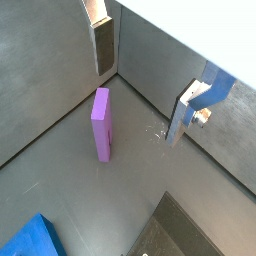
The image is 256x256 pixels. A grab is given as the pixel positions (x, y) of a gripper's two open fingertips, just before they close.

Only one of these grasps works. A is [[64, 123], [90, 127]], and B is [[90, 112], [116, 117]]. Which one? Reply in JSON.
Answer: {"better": "B", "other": "finger_hits_object"}

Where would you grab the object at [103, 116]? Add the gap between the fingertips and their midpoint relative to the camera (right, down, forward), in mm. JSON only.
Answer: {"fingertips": [[90, 117], [114, 120]], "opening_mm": 43, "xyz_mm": [-39, -13, 273]}

